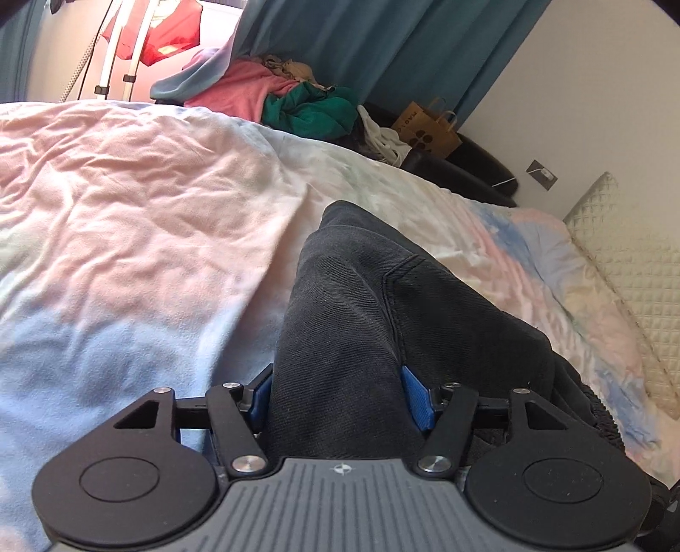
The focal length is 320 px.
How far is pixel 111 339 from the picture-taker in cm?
16.4

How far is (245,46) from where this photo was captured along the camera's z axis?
0.860 meters

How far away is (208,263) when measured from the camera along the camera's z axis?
0.793 ft

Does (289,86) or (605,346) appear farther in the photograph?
(289,86)

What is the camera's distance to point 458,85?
1.409m

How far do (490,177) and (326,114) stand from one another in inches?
34.88

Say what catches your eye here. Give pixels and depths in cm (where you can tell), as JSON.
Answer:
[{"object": "brown paper bag", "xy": [427, 128], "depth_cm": 133.9}, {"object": "dark trousers", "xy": [366, 306]}, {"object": "bedspread", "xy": [140, 204], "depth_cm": 24.5}]

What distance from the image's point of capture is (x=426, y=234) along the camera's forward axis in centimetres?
49.5

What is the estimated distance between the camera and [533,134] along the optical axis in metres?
1.252

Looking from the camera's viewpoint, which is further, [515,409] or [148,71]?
[148,71]

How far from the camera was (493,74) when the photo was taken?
135.8cm

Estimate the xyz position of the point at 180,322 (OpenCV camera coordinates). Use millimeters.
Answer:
(-109, 17, 194)

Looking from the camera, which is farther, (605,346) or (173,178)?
(605,346)

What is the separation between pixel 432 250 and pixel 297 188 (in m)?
0.225

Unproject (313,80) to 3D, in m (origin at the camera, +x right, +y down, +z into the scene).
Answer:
(-0.122, -0.914, 1.110)

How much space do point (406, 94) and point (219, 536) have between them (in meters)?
1.780

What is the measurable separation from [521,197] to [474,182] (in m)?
0.489

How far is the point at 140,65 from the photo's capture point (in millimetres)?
707
